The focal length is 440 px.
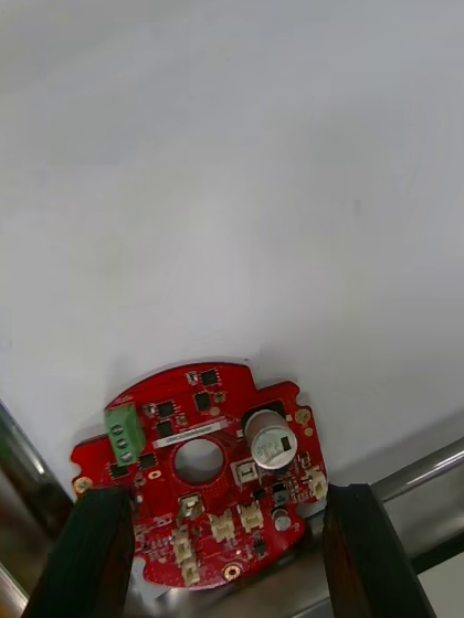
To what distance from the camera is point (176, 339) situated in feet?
0.494

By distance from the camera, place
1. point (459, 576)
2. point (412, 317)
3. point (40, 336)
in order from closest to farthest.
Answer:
point (40, 336) < point (412, 317) < point (459, 576)

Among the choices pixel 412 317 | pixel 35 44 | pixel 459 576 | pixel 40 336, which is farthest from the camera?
pixel 459 576

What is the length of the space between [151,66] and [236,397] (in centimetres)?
11.2

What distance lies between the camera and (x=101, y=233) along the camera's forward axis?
13.6cm

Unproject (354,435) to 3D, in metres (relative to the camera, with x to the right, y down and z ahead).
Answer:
(0.049, 0.051, 0.175)

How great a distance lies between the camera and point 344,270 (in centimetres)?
15.4

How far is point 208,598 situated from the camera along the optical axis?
17.4cm

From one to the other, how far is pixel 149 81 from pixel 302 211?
6.2 cm

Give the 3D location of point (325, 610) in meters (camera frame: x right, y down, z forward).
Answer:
(0.034, 0.110, 0.160)

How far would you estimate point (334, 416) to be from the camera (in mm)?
171

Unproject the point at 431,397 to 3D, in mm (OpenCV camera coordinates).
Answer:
(81, 36, 176)

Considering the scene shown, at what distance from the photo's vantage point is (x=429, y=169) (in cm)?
14.8

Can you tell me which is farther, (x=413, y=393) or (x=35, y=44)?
(x=413, y=393)

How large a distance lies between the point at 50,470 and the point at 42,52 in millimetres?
137

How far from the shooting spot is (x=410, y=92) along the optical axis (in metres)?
0.139

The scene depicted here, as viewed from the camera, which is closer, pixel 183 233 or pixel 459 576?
pixel 183 233

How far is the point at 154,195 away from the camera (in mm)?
136

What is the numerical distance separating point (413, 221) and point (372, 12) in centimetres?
6.8

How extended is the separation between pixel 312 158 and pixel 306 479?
117 millimetres

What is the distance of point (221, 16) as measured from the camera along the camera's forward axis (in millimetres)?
124

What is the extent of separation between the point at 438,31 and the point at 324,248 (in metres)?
0.078

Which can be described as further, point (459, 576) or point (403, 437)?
point (459, 576)
